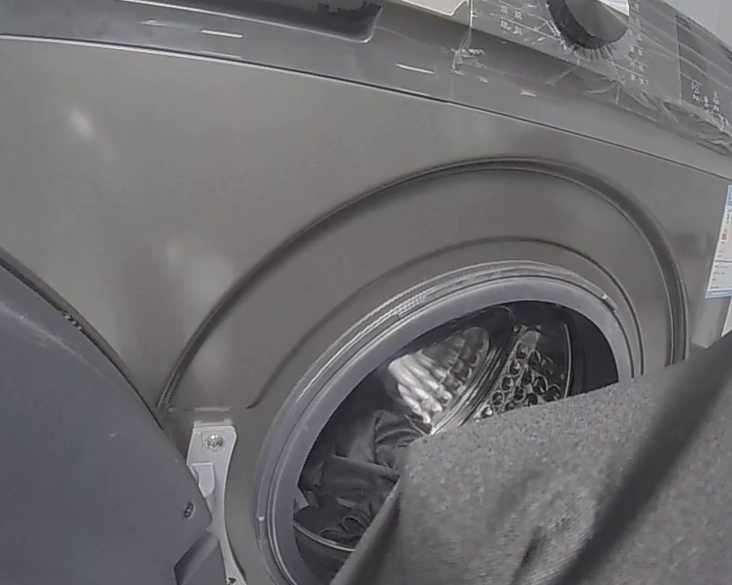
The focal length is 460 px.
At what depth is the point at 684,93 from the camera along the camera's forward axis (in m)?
0.262

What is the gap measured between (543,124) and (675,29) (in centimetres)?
16.0

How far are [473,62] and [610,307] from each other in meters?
0.213

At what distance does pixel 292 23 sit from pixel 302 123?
0.046 metres

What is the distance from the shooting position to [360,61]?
19.5cm

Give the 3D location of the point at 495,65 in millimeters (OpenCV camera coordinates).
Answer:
(66, -119, 214)

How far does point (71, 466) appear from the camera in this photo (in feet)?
0.397

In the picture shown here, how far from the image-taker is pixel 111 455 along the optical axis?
13.7 centimetres

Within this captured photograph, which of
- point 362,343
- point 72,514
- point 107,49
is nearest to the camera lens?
point 72,514

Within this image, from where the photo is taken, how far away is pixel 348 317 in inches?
9.81

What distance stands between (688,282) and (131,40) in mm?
431

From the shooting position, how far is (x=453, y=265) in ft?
0.857

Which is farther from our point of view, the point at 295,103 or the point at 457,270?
the point at 457,270

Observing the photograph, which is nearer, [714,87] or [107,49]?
[107,49]

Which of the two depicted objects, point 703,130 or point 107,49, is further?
point 703,130

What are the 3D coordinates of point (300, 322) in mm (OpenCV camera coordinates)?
(-34, 16, 240)

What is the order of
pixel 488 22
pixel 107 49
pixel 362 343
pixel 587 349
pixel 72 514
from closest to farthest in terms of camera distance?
pixel 72 514
pixel 107 49
pixel 488 22
pixel 362 343
pixel 587 349

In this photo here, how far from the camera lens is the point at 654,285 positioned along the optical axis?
0.328 m

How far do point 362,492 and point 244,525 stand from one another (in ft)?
0.837

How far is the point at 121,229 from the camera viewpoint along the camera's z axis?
0.191m

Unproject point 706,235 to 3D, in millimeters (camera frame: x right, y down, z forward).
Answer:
(295, -43, 330)

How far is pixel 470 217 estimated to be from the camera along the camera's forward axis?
25.2cm

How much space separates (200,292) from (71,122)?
9.3 cm
